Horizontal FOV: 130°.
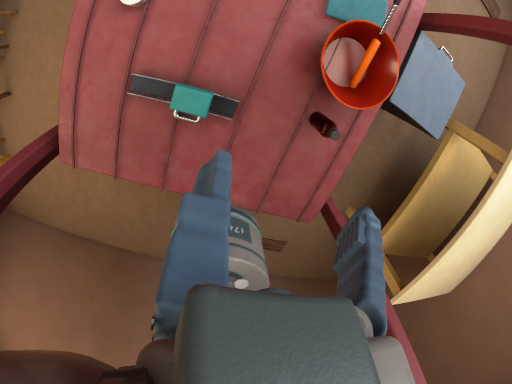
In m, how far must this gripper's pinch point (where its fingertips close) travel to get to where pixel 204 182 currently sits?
0.036

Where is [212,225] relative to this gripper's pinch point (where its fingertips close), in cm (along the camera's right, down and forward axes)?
(0.4, 2.4, -6.8)

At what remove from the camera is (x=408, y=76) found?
2.233ft

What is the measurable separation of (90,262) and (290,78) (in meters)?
1.931

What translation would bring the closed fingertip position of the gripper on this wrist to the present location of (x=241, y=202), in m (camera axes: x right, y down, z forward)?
(-0.027, 0.046, 0.581)

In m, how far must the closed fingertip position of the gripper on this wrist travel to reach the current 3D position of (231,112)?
0.438

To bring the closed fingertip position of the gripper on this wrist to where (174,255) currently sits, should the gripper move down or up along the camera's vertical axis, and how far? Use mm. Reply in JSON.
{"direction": "down", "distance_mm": 31}

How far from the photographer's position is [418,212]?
4.150ft

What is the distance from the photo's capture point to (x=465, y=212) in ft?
4.646

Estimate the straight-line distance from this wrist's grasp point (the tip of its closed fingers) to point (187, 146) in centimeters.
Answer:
49.2

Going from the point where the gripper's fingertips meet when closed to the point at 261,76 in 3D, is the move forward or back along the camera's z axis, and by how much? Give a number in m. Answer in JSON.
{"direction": "forward", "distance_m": 0.365}

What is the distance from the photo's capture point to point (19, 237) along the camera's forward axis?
1192mm

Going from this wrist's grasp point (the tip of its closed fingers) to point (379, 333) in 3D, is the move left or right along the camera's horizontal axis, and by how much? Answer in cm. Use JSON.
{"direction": "right", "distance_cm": 6.9}

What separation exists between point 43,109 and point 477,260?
333.9 centimetres

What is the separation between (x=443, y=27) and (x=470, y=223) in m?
0.881

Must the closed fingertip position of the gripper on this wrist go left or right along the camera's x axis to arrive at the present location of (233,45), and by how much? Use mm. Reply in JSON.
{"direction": "left", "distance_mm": 34}

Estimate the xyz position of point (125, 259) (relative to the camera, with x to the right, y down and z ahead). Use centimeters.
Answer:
(-111.1, 57.4, 164.9)

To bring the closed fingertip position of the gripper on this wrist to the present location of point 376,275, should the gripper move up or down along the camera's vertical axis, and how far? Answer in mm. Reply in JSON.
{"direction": "down", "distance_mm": 52}

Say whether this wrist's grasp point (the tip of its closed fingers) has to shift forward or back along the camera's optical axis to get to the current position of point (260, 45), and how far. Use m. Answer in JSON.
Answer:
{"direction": "forward", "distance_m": 0.319}

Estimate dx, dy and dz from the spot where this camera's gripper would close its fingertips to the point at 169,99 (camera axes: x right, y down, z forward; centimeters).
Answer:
(-19.4, -21.7, 35.1)
